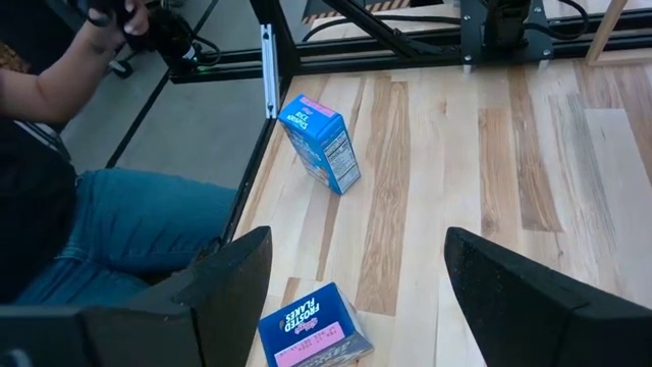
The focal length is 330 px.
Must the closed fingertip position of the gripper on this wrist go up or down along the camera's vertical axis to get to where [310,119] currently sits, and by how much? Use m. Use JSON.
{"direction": "up", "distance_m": 0.095}

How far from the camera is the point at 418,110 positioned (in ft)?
1.67

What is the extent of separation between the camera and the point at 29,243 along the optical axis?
51.7 centimetres

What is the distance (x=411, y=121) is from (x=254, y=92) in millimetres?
1716

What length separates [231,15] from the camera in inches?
102.97

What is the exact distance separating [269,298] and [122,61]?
2810 millimetres

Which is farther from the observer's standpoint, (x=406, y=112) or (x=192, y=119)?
(x=192, y=119)

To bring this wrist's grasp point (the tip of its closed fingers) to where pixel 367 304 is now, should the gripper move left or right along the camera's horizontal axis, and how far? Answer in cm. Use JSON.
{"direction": "right", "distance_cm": 3.3}

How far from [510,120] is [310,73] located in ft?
1.15

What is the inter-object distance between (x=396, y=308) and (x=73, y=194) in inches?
24.00

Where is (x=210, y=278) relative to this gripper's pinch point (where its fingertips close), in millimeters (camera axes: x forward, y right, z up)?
(-40, -35, -1)

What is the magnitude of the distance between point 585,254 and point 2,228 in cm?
76.4

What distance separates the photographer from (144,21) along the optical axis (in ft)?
1.82

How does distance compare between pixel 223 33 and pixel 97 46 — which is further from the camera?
pixel 223 33

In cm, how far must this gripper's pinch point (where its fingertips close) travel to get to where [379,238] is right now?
31.1

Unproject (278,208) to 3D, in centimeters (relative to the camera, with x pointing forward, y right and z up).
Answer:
(47.3, -7.1, -3.0)

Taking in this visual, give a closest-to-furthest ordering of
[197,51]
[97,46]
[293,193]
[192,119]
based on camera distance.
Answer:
[293,193] → [97,46] → [197,51] → [192,119]

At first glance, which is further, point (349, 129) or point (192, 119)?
point (192, 119)

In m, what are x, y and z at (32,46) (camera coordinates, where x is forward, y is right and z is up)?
(2.079, -1.878, 0.895)

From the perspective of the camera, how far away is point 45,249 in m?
0.54

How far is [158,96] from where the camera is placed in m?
2.28

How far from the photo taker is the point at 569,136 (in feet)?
1.40

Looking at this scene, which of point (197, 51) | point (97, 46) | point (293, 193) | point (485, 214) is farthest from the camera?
point (197, 51)

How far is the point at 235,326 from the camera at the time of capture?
0.08m

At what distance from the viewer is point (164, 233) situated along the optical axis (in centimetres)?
56.9

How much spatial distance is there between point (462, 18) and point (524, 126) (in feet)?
0.76

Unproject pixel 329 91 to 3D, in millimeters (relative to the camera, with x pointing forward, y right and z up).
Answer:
(583, 2, 170)
